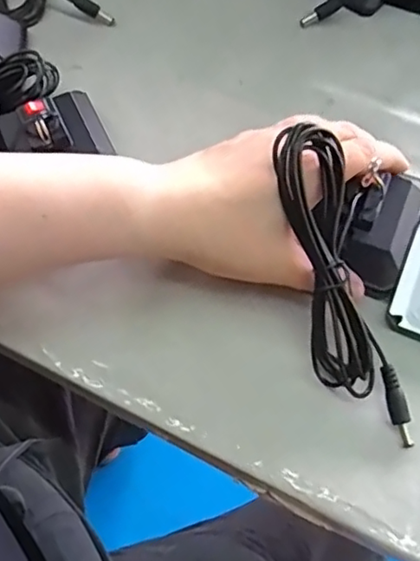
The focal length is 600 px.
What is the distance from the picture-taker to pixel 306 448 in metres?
0.30

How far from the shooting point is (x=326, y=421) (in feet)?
0.99

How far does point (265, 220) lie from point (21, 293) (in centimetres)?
14.5

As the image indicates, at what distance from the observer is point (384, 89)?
400 mm

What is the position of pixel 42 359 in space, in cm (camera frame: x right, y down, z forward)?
(-9.0, 4.2, 31.9)

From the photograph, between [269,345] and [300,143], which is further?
[269,345]

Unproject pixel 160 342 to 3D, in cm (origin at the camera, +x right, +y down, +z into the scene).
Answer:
(-2.7, 3.4, 32.5)

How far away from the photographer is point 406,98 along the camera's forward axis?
15.65 inches

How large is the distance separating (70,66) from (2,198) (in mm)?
174

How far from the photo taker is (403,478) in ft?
0.96

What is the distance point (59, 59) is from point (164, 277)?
178 millimetres

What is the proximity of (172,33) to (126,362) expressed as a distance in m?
0.24

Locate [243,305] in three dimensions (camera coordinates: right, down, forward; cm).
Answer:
(1.8, 1.4, 32.7)

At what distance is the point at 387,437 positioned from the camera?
0.30 m

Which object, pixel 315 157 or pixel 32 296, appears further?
pixel 32 296

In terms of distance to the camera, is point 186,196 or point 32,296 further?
point 32,296

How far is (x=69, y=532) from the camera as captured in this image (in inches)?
14.37

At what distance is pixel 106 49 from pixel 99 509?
77.5 cm

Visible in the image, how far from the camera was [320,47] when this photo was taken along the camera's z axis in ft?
1.37

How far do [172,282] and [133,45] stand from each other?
18.7cm

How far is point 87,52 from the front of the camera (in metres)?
0.41
